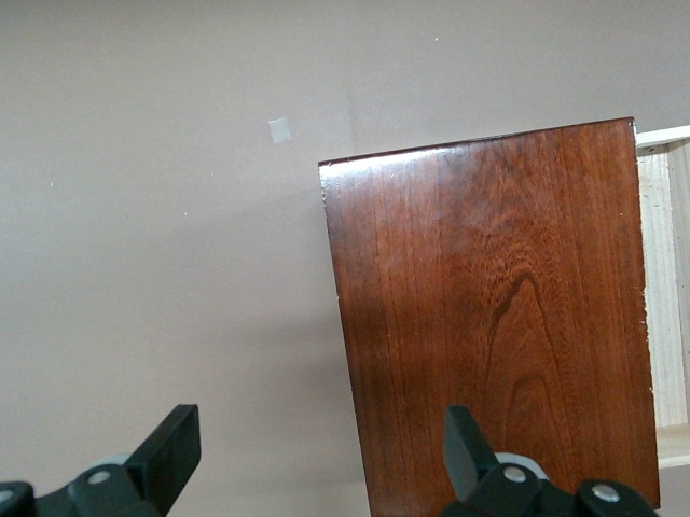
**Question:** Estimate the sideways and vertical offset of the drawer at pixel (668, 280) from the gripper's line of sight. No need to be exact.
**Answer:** Slide 13 inches right and 1 inch up.

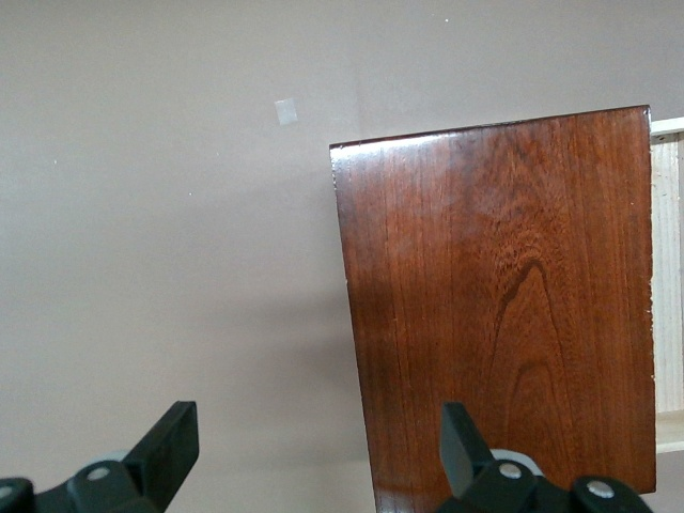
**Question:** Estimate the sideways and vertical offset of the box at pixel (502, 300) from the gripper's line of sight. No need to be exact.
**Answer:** Slide 6 inches right and 0 inches up.

